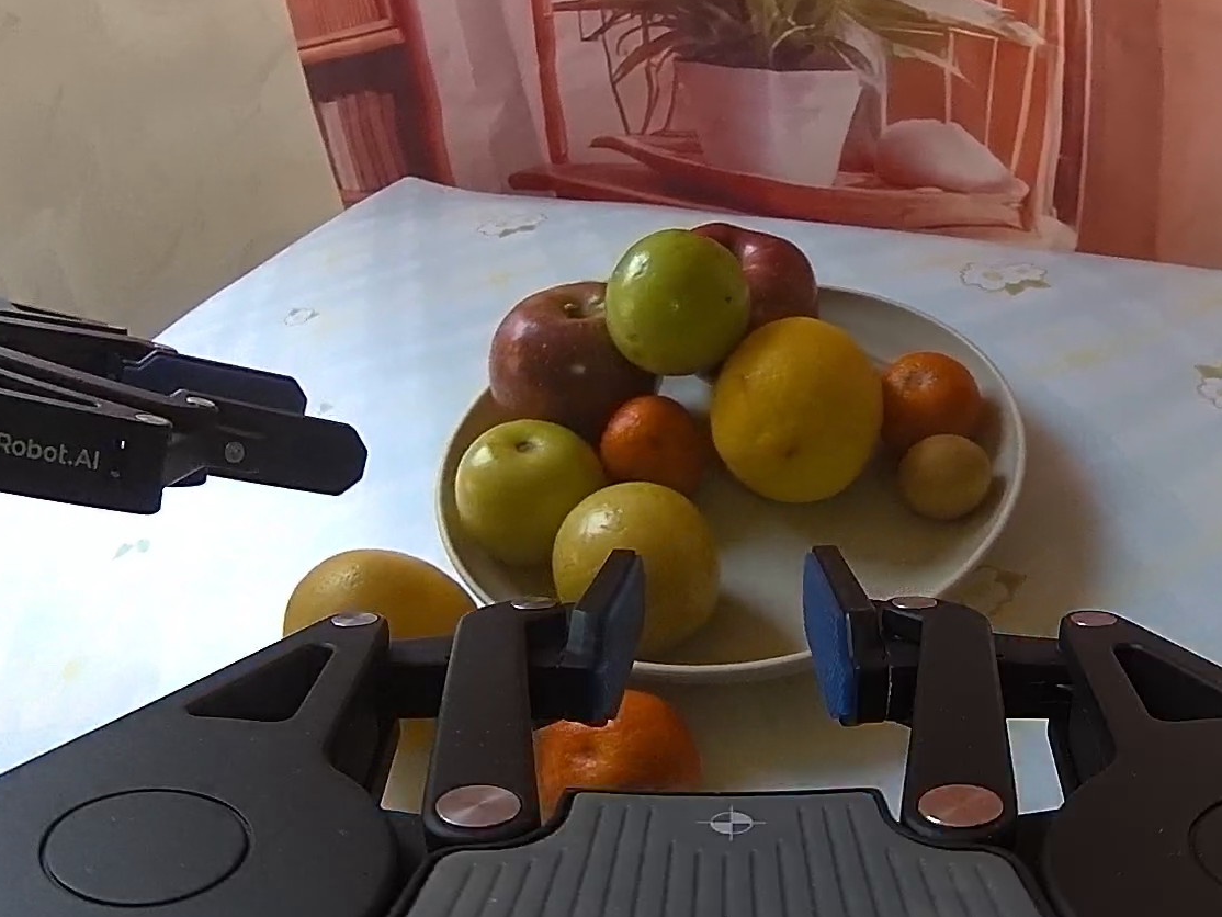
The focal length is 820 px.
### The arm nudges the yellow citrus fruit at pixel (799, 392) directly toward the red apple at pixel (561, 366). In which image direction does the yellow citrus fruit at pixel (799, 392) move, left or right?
left

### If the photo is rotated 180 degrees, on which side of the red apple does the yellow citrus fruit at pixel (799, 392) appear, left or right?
left

